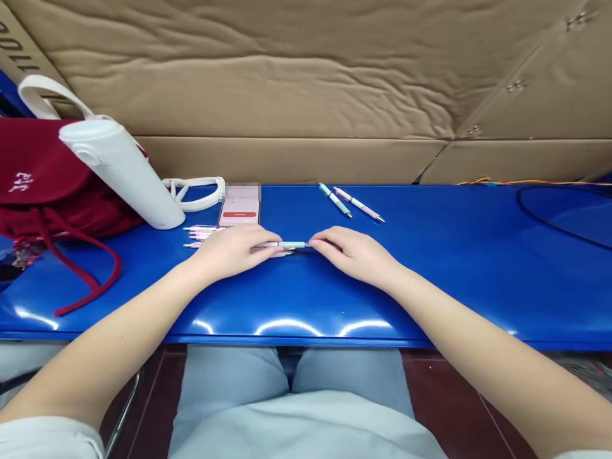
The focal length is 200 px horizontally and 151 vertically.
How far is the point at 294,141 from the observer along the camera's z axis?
0.387m

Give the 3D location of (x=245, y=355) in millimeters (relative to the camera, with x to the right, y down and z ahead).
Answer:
(-103, 284, 327)

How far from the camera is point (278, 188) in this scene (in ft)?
1.505

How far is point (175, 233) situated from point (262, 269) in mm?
198

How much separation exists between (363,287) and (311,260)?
8.6 cm

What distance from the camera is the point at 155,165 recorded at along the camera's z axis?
1.226ft

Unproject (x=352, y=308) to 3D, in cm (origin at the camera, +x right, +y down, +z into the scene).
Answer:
(5.8, 13.6, 27.7)

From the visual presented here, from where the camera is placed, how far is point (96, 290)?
0.777 feet

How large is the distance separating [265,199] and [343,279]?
0.259 meters

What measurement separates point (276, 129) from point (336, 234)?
27.9 cm

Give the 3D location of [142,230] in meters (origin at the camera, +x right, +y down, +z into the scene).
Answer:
(-0.301, 0.002, 0.323)

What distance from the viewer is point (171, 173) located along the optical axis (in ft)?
1.298

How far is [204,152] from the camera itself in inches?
14.56

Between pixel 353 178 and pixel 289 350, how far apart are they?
0.639 meters

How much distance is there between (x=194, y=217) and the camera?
36.6cm

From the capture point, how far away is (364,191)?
20.03 inches

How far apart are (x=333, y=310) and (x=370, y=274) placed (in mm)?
80

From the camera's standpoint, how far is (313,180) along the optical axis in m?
0.487
